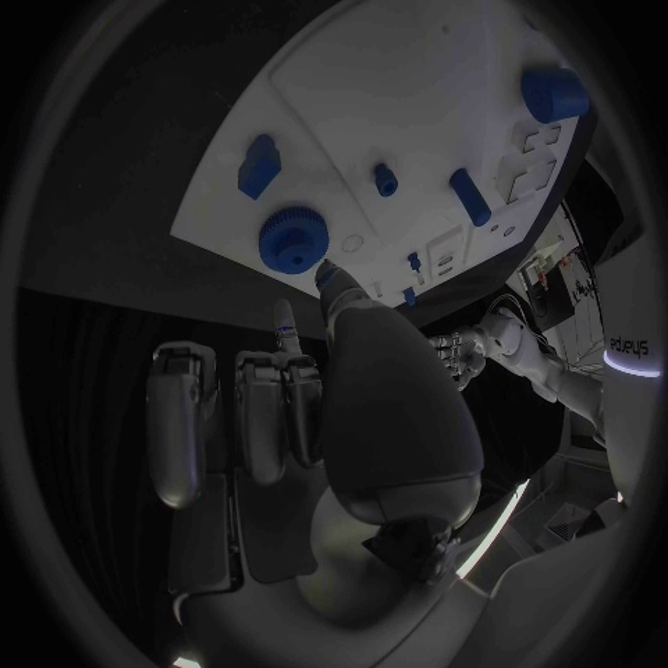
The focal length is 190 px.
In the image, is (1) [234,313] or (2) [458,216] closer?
(2) [458,216]

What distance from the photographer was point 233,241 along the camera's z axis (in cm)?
13.7

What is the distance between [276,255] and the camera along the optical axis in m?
0.143

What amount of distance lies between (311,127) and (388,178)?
51mm

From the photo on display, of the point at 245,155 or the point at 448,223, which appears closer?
the point at 245,155

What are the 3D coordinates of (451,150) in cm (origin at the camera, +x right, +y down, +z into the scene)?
(8.4, -10.2, 8.9)

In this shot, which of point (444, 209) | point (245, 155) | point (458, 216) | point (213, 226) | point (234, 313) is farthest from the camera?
point (234, 313)

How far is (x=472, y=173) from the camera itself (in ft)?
0.344

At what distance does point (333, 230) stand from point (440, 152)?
0.103 metres

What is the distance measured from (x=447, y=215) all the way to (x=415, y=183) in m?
0.089

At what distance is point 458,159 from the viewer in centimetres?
9.5

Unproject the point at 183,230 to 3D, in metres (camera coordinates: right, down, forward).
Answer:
(-0.111, -0.063, 0.107)

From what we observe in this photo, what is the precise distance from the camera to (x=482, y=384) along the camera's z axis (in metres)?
0.909

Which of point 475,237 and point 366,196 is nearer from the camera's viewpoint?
point 366,196

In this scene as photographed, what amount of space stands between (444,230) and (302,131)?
193 mm

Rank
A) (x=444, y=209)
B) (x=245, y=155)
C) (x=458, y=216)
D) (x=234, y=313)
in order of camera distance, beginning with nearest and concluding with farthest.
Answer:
(x=245, y=155) → (x=444, y=209) → (x=458, y=216) → (x=234, y=313)

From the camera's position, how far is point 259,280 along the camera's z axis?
19.9 centimetres

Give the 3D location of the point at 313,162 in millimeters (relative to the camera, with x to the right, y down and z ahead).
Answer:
(-10, -88, 101)

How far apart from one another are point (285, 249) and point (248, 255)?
0.150 ft

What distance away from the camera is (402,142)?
0.085 metres

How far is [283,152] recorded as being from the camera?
89 mm

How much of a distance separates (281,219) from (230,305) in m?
0.145

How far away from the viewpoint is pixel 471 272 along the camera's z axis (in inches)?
13.10
